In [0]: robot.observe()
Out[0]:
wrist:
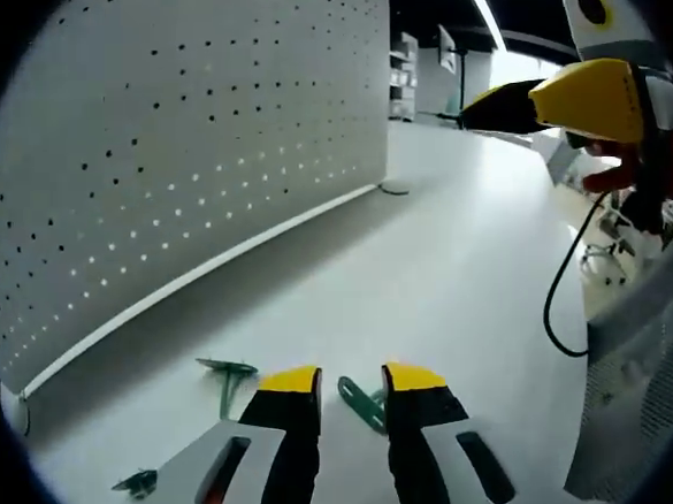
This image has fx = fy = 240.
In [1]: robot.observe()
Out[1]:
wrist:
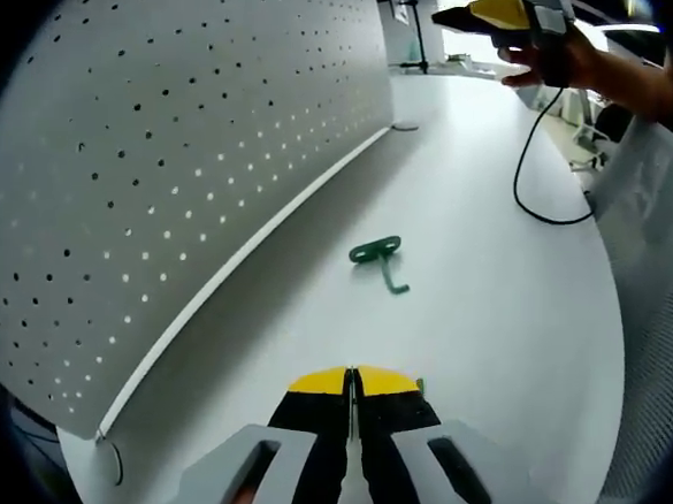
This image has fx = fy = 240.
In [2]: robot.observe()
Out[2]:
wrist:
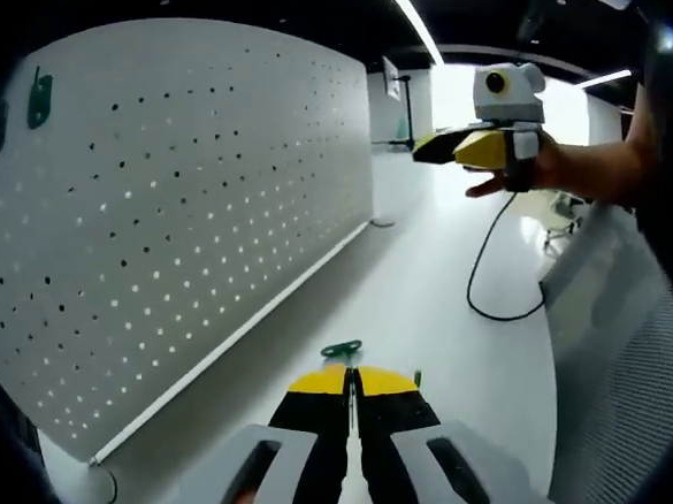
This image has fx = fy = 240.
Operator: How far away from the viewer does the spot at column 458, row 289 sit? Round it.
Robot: 0.32 meters
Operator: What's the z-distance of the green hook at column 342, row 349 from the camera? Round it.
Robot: 0.24 meters
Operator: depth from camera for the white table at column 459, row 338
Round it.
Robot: 0.24 meters
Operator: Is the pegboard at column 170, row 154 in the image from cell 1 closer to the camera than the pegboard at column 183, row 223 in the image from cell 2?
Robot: yes
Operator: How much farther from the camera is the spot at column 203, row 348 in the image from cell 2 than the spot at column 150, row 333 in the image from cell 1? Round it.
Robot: 0.07 meters
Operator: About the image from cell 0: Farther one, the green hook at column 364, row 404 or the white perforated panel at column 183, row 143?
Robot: the white perforated panel
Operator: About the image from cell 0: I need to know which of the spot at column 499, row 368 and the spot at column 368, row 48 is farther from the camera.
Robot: the spot at column 368, row 48
